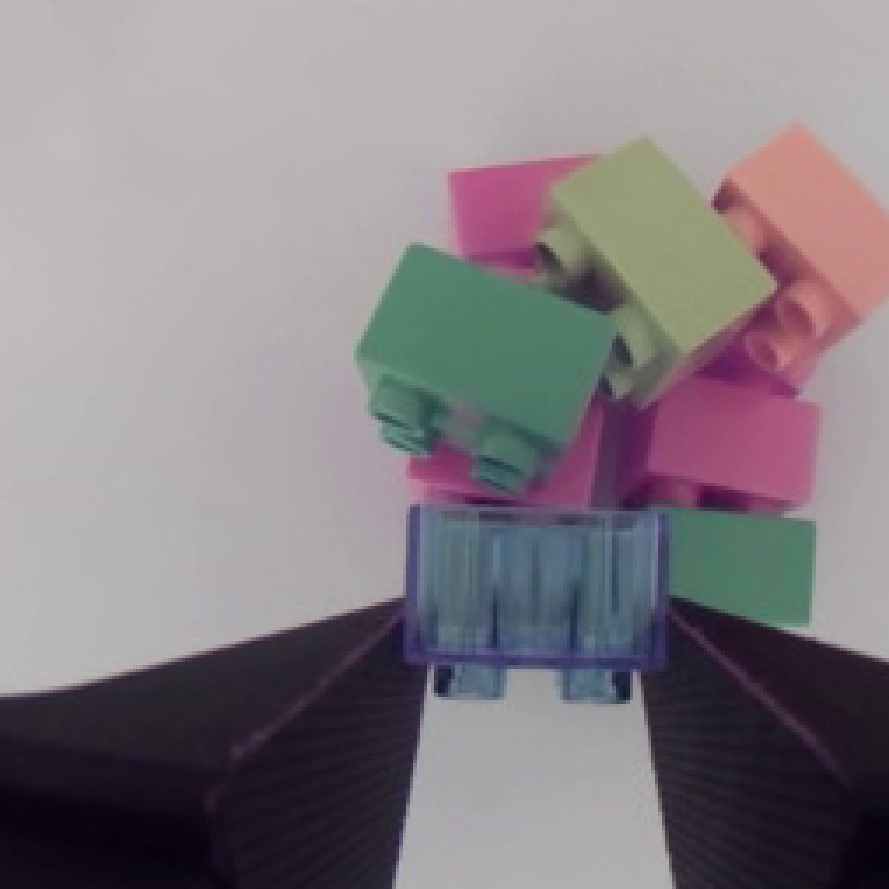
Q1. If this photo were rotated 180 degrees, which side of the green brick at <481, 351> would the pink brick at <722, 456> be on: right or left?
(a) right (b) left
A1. b

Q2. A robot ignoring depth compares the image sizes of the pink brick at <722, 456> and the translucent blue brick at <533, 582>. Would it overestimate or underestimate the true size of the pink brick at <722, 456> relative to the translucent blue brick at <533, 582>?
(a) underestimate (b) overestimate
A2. a

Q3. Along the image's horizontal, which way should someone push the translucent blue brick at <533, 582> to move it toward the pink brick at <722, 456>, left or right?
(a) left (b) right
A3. b

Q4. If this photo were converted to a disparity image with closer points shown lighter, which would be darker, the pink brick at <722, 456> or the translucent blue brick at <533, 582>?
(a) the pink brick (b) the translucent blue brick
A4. a

